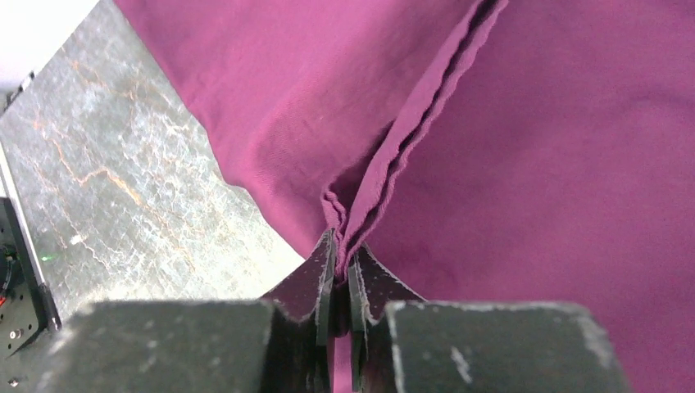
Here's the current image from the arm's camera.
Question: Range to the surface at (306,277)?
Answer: Around 93 millimetres.

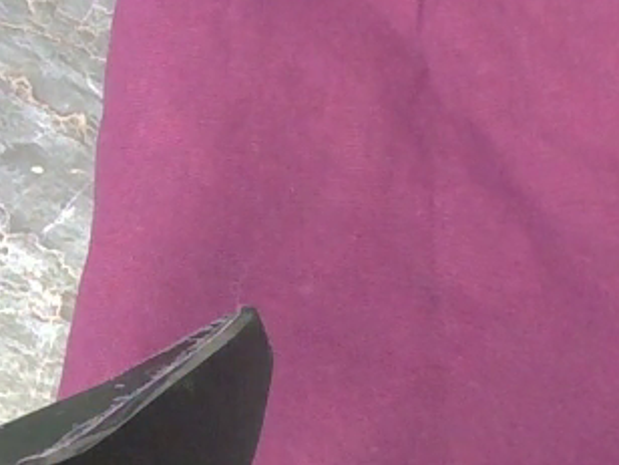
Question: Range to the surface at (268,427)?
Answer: Around 223 millimetres.

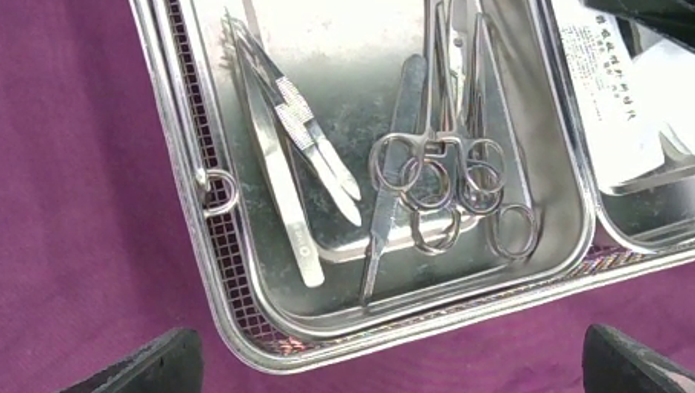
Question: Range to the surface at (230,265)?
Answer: Around 255 millimetres.

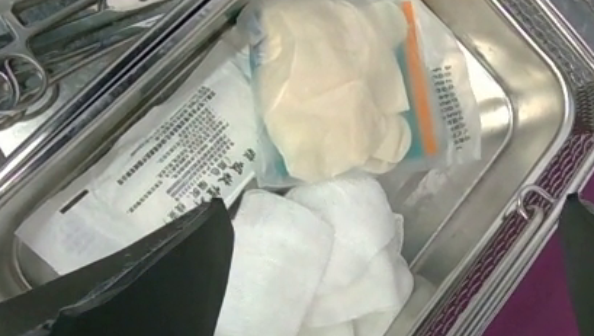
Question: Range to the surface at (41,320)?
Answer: Around 85 millimetres.

